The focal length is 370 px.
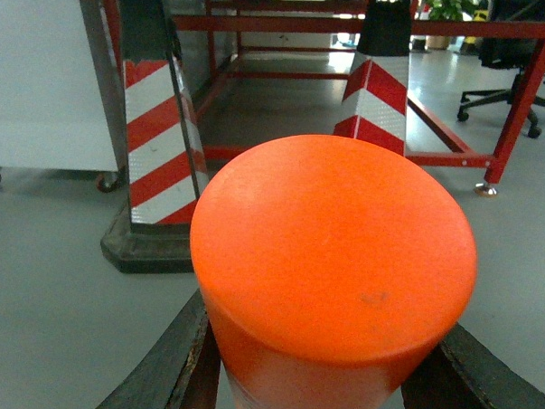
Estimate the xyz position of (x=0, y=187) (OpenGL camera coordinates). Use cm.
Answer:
(-102.2, 6.3, -137.7)

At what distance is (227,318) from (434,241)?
1.48 inches

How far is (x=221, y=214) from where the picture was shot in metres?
0.064

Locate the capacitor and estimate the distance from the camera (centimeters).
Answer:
[335,248], 6.0 centimeters

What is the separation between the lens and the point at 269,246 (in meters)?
0.061

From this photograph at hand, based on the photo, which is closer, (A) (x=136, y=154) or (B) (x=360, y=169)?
(B) (x=360, y=169)

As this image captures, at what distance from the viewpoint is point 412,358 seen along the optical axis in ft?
0.199

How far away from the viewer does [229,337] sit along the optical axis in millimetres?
65

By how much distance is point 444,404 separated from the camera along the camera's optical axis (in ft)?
0.230

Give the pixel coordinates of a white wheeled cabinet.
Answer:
[33,83]

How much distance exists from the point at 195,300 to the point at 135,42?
2.766 feet

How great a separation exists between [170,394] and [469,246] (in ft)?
0.188

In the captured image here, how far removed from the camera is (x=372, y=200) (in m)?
0.064

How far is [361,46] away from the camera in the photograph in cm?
88.5

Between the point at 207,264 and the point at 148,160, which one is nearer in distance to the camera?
the point at 207,264

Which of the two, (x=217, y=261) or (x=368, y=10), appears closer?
(x=217, y=261)

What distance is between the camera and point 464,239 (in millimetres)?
63

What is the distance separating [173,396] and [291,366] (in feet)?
0.067

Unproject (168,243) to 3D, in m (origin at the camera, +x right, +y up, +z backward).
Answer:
(-0.272, -0.104, -0.959)
